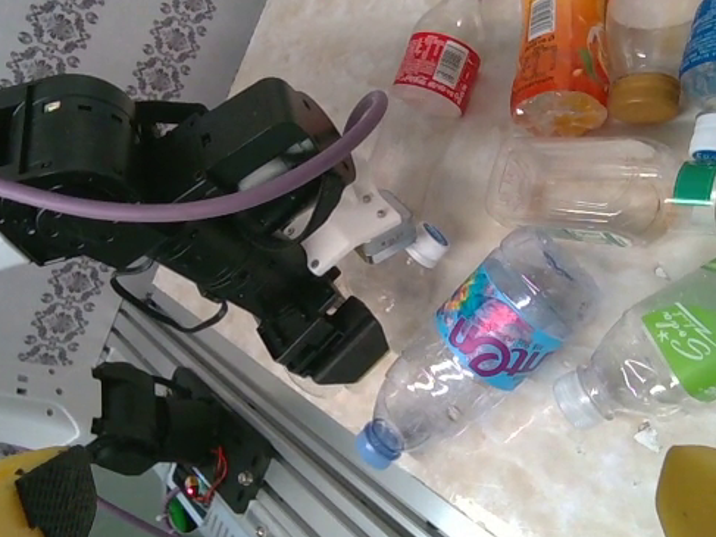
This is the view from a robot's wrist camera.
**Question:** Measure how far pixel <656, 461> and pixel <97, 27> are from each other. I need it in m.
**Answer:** 0.756 meters.

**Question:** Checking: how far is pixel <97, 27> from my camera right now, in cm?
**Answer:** 72.0 centimeters.

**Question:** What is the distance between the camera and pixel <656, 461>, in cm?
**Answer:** 32.0 centimeters.

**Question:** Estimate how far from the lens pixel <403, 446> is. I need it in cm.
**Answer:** 40.7 centimeters.

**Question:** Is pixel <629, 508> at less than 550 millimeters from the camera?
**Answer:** Yes.

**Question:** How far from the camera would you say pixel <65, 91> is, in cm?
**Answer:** 26.5 centimeters.

